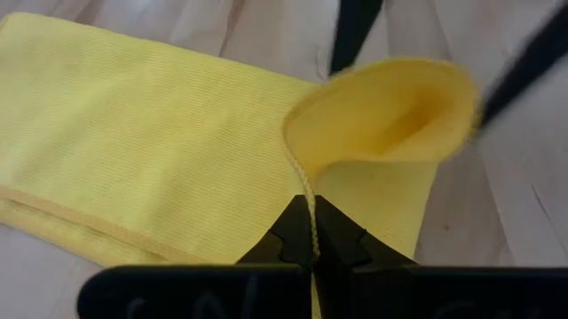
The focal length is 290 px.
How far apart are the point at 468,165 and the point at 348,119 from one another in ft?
0.310

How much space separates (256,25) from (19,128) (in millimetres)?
190

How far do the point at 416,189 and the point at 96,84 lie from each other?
0.231 m

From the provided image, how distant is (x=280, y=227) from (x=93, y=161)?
158 mm

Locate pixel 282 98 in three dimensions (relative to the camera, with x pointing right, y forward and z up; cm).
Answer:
(-0.3, 20.1, 4.5)

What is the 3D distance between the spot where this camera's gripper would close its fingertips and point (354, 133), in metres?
0.055

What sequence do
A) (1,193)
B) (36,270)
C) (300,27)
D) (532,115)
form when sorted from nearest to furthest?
(36,270)
(1,193)
(532,115)
(300,27)

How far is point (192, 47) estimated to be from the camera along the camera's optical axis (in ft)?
0.768

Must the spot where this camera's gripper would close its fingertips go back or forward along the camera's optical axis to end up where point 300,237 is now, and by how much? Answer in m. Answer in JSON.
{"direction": "back", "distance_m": 0.038}

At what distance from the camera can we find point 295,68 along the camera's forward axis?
0.727 feet

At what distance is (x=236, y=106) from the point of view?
19.9 cm

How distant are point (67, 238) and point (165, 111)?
3.75 inches

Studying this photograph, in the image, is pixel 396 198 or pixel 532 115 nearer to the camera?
pixel 396 198

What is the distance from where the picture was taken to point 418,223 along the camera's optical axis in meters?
0.155

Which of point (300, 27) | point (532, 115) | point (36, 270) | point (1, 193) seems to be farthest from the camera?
point (300, 27)

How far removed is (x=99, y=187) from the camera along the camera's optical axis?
170mm

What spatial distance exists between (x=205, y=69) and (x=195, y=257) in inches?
5.26

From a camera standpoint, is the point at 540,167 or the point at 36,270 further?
the point at 540,167

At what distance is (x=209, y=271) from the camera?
35mm

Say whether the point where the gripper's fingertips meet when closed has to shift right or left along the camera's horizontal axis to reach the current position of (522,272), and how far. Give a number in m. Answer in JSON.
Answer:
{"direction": "right", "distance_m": 0.019}

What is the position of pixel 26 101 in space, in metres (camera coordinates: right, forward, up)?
(-0.186, 0.203, 0.044)

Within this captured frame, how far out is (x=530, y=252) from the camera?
152mm

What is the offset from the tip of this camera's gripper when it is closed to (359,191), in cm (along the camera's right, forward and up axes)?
(3.1, 5.0, 0.3)

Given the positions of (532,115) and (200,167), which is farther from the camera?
(532,115)

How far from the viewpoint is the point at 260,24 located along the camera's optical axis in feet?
0.818

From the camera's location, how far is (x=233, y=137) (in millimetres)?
188

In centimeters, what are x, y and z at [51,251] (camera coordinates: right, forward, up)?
(-12.5, 15.1, -4.7)
